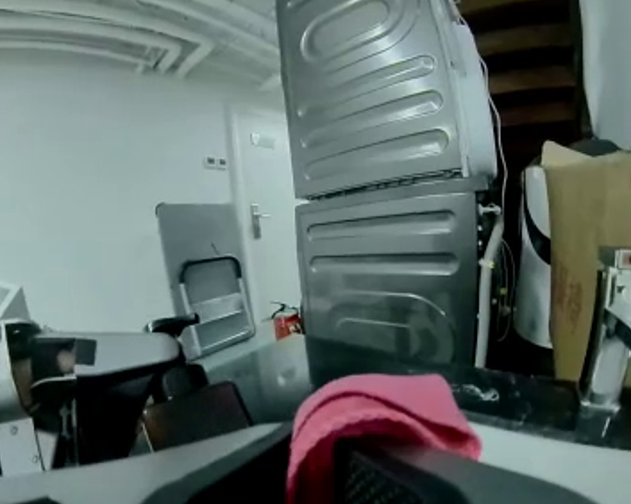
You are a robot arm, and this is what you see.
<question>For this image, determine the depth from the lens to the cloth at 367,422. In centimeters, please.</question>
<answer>8.5 cm</answer>
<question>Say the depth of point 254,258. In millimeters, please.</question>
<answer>2522 mm</answer>
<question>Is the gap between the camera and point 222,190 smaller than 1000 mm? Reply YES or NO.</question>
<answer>NO</answer>
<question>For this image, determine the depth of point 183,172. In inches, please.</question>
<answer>80.2 in</answer>
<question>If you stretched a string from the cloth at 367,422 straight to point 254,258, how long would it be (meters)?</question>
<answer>2.508 m</answer>
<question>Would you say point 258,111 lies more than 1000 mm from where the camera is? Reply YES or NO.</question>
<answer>YES</answer>
